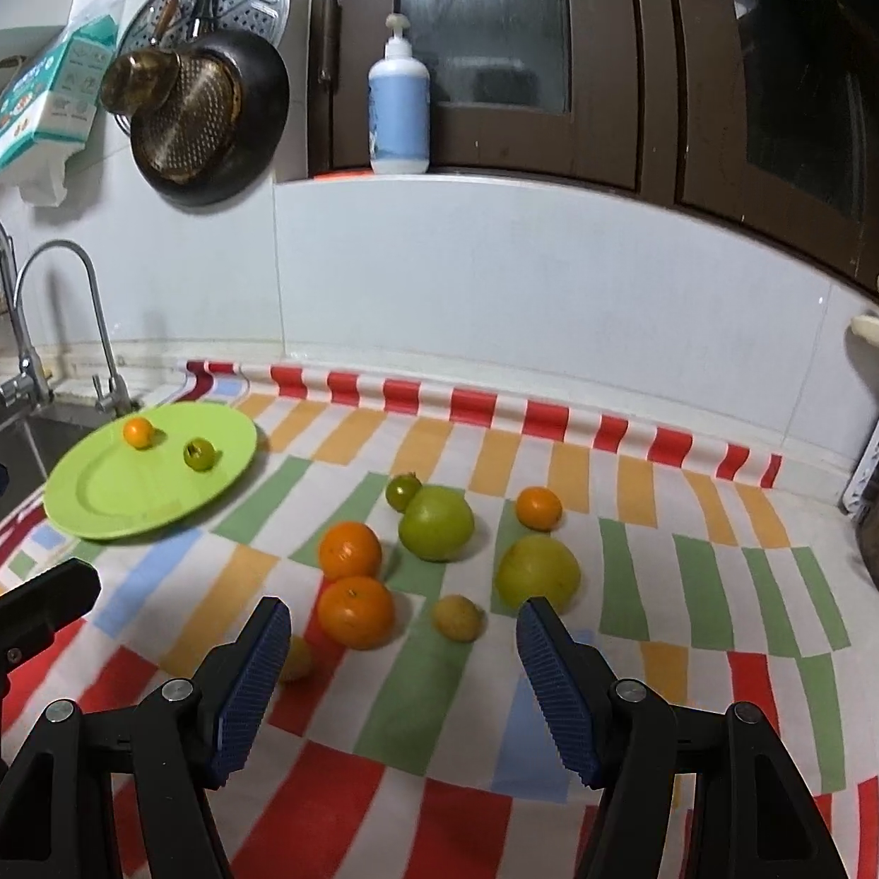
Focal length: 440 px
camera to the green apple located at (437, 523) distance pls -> around 0.267 meters
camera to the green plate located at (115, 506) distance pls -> around 0.320 meters
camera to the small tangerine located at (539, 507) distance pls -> around 0.305 meters
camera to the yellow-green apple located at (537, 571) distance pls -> around 0.232 meters
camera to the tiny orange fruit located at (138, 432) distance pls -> around 0.376 meters
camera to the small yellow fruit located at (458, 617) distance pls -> around 0.230 meters
